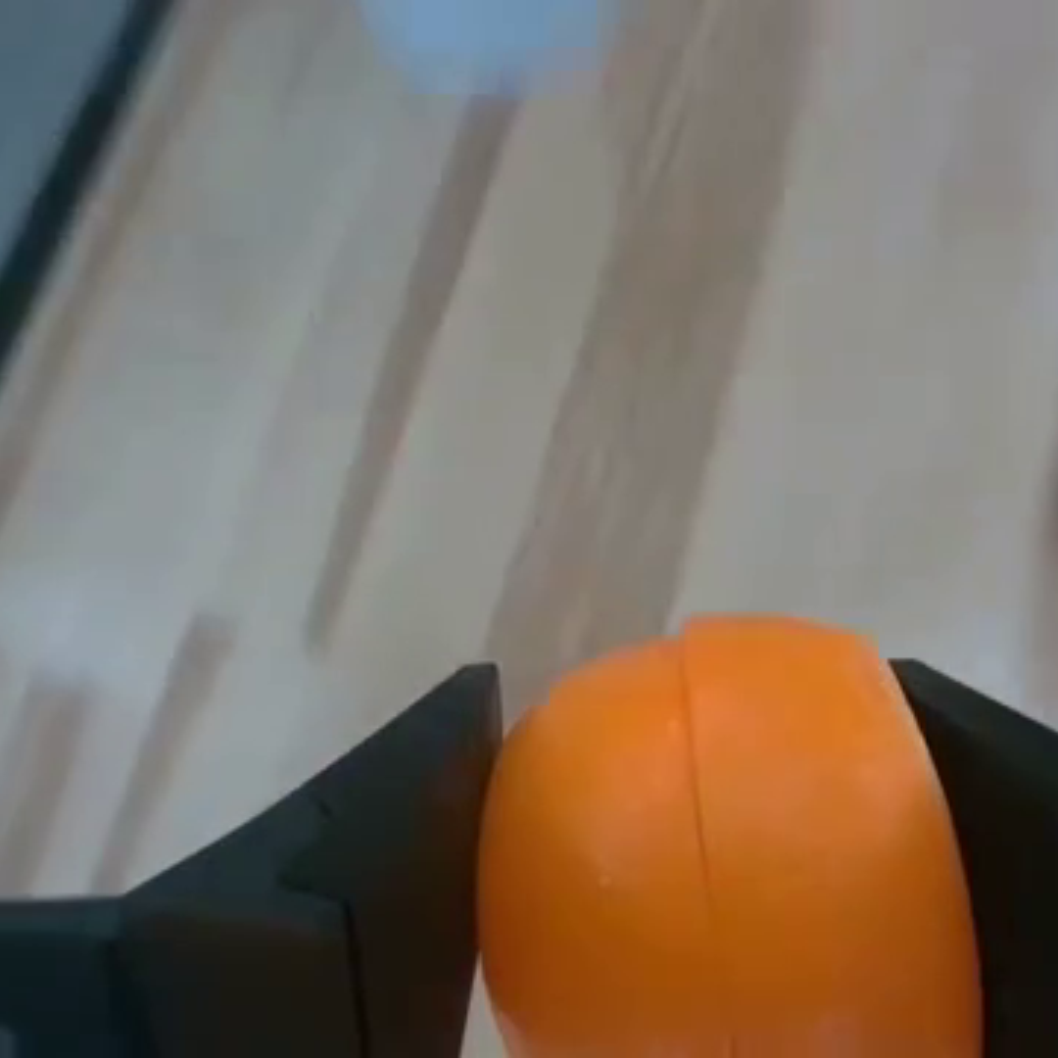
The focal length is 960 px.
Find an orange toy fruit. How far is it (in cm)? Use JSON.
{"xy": [724, 891], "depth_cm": 7.5}
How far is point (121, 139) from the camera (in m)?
0.31
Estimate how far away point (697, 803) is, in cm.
7.7
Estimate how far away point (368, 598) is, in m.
0.26
